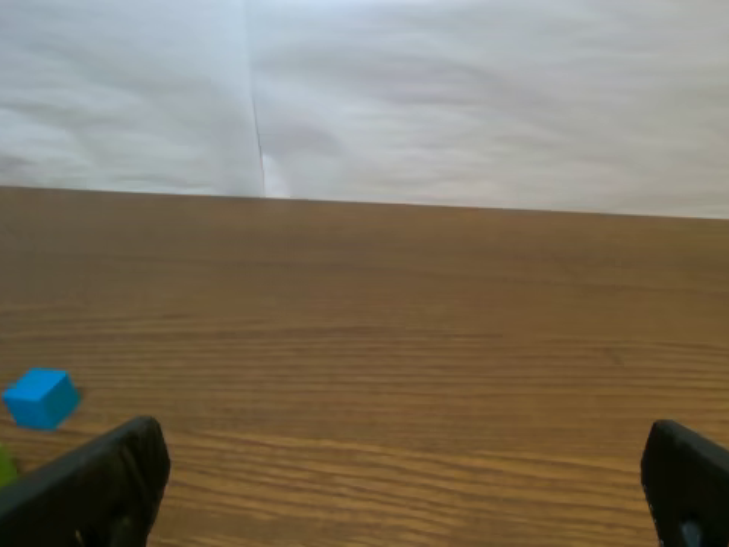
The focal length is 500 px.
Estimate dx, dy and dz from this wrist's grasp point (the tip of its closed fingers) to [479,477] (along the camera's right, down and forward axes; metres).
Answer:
(0.060, 0.089, 0.188)

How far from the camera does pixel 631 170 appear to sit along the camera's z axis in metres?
0.56

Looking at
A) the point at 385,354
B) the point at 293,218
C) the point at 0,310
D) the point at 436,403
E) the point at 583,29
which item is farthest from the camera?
the point at 293,218

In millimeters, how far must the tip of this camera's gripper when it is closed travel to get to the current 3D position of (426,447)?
224

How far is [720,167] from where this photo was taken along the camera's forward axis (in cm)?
54.5

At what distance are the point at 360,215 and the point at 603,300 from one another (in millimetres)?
297

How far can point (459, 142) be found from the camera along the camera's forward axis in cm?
58.2

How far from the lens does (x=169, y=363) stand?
1.264ft

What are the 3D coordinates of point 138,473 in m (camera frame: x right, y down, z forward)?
(-0.041, 0.036, 0.092)

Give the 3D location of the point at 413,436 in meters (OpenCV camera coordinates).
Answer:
(0.032, 0.104, 0.314)

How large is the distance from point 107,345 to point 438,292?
10.97 inches

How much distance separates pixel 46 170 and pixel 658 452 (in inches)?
31.32

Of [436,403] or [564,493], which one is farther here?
[436,403]

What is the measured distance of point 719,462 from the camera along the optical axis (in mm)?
73

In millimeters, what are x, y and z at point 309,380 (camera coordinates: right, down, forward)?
(-39, 78, 364)

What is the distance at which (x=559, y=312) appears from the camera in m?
0.43

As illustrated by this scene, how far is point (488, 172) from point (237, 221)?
30.6 centimetres

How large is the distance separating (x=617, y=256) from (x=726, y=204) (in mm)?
189

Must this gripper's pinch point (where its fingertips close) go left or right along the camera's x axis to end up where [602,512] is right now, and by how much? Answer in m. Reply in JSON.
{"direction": "right", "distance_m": 0.123}

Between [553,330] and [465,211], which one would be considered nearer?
[553,330]

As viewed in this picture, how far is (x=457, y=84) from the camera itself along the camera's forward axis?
0.55 meters

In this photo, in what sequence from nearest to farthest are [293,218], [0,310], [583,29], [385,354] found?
[385,354] → [0,310] → [583,29] → [293,218]

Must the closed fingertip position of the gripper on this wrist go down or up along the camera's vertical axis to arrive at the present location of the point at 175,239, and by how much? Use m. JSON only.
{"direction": "up", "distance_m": 0.069}

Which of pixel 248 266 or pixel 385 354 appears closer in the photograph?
pixel 385 354

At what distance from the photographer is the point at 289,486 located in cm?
28.7

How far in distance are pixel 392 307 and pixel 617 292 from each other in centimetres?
21.3

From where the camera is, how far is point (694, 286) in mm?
453
